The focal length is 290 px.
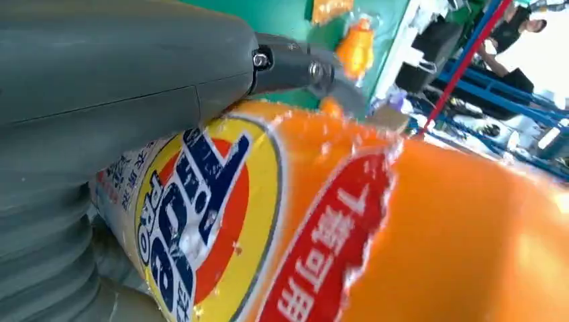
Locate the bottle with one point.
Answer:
[416,235]

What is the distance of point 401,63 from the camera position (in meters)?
0.927

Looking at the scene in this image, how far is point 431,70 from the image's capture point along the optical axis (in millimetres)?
928
